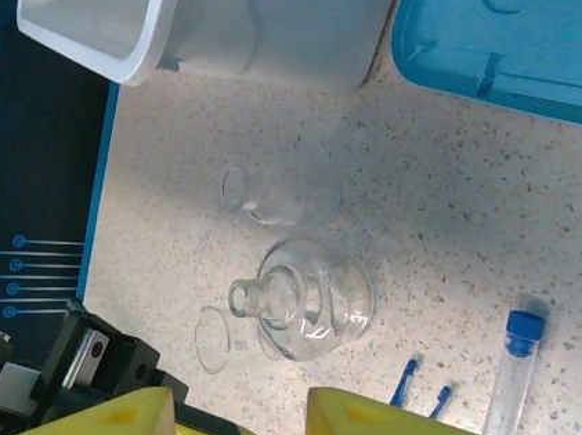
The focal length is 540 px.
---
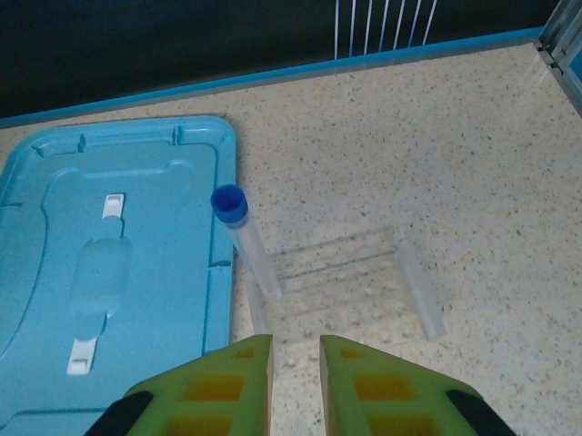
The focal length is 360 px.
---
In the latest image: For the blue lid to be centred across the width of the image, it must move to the right.
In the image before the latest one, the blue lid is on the right.
